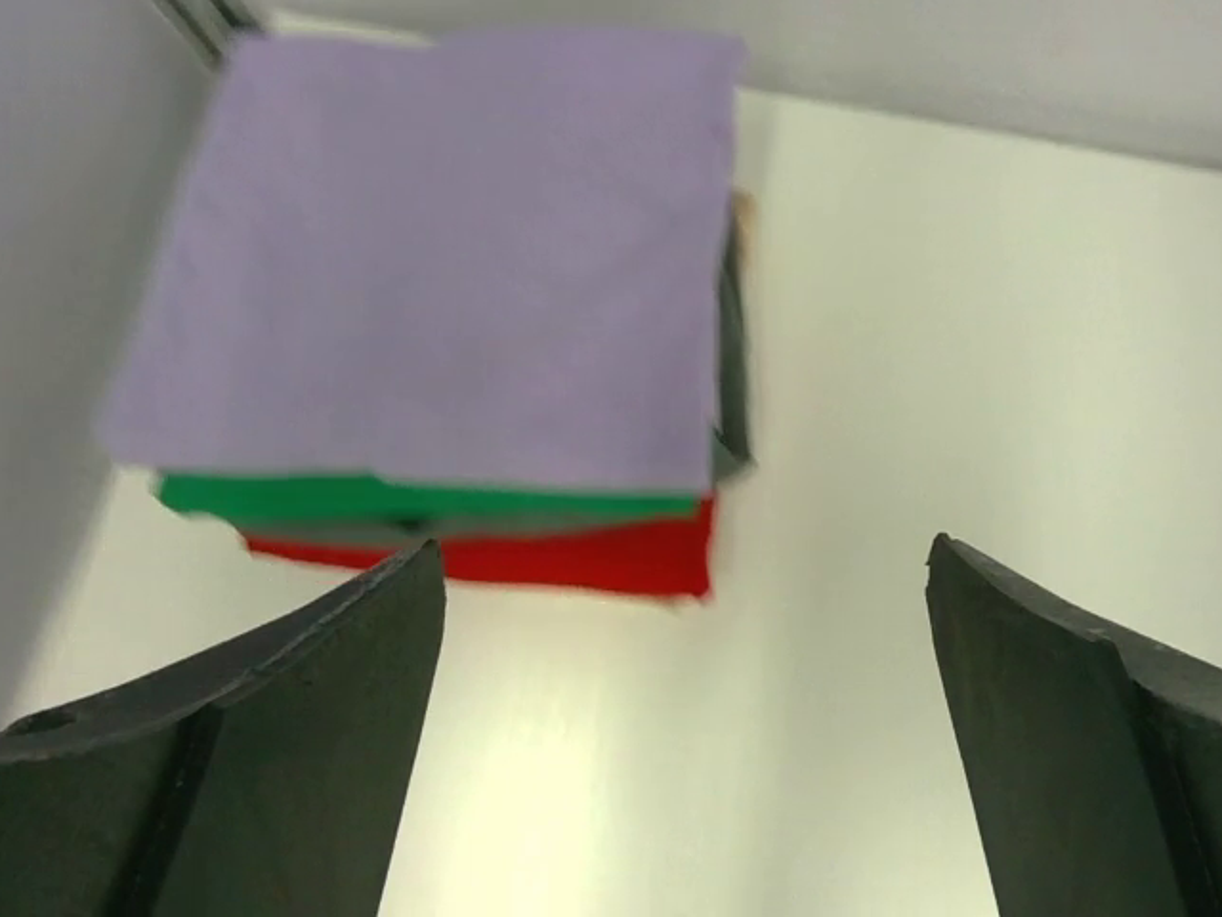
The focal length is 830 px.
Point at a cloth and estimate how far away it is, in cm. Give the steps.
Position in the image: (468, 190)
Endpoints: (166, 234), (713, 267)
Span in the image = √((713 - 166)² + (267 - 234)²) = 548 px
Real span ≈ 23.9 cm
Depth = focal length · real span / span in the image = 830 · 23.9 / 548 = 36.2 cm
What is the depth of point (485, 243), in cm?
35.4
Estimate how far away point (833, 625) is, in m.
0.414
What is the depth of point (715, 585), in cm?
41.8
